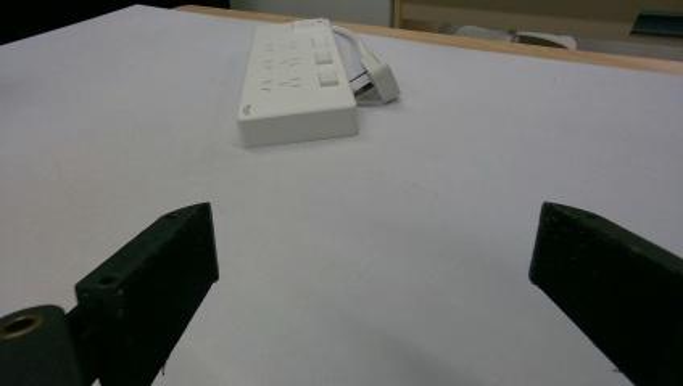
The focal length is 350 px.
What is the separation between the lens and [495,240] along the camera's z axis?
180 millimetres

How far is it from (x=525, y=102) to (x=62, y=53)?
1.809ft

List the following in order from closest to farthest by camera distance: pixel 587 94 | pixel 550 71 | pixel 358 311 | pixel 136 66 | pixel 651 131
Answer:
pixel 358 311 < pixel 651 131 < pixel 587 94 < pixel 550 71 < pixel 136 66

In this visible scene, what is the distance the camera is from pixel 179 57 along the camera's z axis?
41.4 cm

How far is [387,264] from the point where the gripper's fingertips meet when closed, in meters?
0.07

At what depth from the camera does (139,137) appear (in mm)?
280

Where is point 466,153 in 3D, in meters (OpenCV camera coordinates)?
(0.085, -0.026, 0.237)

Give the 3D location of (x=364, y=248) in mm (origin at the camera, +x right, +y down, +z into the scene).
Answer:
(12, 29, 181)

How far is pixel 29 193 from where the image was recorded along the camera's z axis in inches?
9.21

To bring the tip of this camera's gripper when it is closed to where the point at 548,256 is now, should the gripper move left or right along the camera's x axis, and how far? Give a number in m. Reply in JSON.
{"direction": "right", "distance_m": 0.044}

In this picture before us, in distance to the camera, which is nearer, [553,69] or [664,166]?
[664,166]

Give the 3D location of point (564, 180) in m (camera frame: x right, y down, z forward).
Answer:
(0.135, -0.007, 0.210)

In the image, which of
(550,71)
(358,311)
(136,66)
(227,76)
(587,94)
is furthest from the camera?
(136,66)

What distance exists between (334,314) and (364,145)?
13.3 centimetres

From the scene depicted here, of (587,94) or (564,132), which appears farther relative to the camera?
(587,94)

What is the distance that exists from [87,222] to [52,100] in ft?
0.72

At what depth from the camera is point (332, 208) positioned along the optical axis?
20.5 cm

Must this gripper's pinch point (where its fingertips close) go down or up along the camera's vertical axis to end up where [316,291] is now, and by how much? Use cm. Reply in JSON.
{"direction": "down", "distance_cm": 4.0}

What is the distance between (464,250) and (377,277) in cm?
4.7

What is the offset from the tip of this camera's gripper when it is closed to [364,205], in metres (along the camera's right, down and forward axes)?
(0.005, 0.001, 0.093)

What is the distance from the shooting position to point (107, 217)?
0.21 metres

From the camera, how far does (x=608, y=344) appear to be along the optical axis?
2.94 inches

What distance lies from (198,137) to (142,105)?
0.10 meters

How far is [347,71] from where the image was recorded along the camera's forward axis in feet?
1.14

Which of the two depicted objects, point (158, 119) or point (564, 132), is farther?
point (158, 119)

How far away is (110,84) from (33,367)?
403 millimetres

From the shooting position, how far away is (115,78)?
37.9cm
